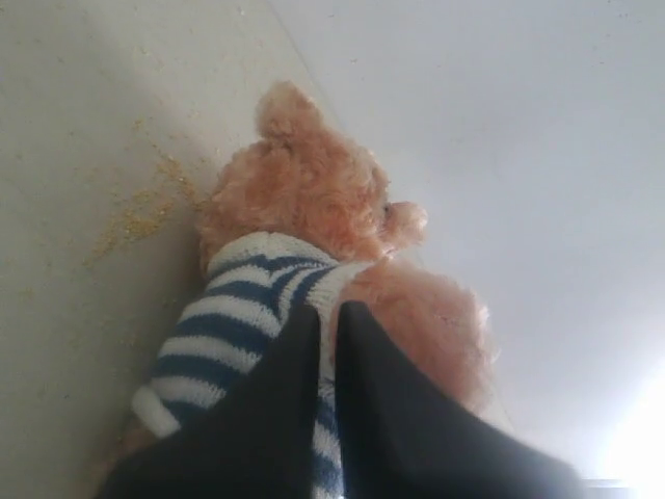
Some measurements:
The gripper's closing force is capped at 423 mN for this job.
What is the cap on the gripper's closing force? 423 mN
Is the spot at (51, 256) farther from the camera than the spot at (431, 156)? No.
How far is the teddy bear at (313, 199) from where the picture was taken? 234 mm.
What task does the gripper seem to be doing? Picking up a soft toy
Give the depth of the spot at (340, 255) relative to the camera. 235 mm.
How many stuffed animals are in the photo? One
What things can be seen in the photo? Teddy bear in a striped top, dark gripper fingers, yellowish crumbs, pale surface
